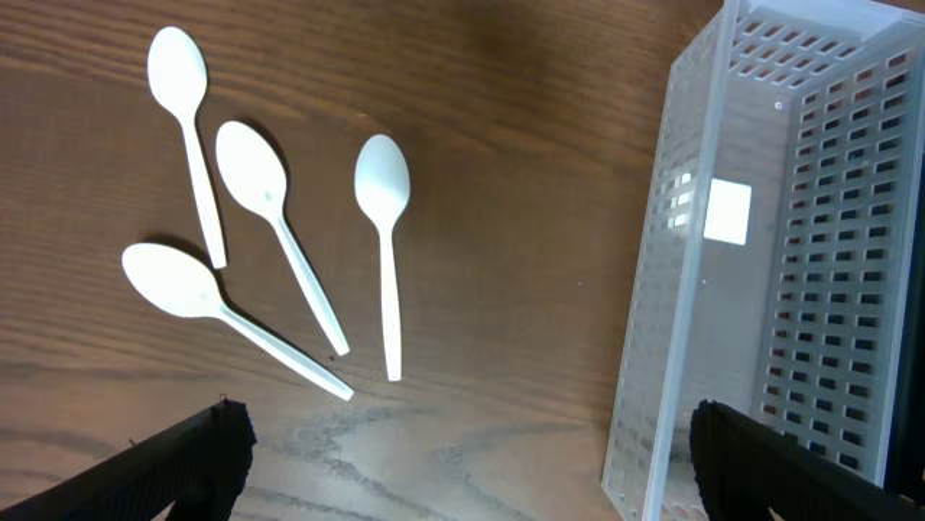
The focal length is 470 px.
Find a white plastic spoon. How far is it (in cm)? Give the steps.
Location: (249, 161)
Endpoints: (227, 122), (343, 353)
Size in pixels = √((343 - 227)² + (353 - 122)²) = 258 px
Real size ≈ 17.2 cm
Depth = focal length × real size / size in pixels = 470 × 17.2 / 258 = 31.3 cm
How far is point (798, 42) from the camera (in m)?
0.304
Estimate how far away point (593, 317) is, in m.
0.335
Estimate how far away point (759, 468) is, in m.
0.073
